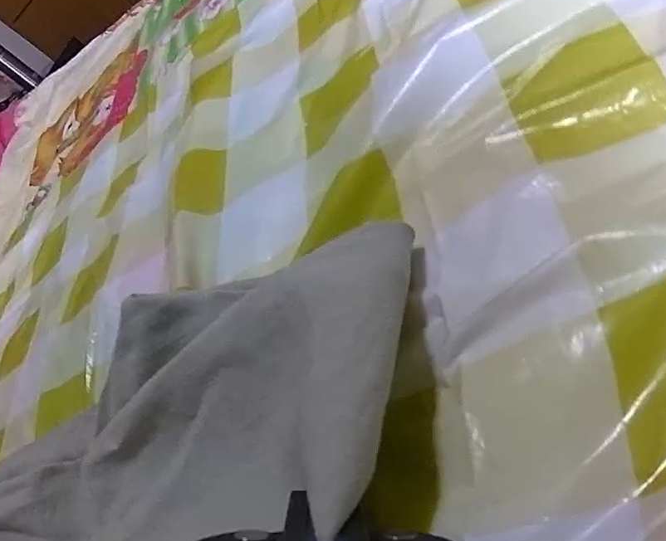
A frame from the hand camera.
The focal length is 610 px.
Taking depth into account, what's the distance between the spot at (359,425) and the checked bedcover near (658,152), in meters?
I'd say 0.126 m.

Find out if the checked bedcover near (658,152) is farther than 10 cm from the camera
Yes

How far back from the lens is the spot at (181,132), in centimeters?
It's about 43.5 cm away.

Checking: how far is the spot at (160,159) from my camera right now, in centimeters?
Somewhere near 44.8 cm.

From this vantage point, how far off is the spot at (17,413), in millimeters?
Looks like 382 mm.

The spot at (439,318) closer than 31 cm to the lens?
Yes

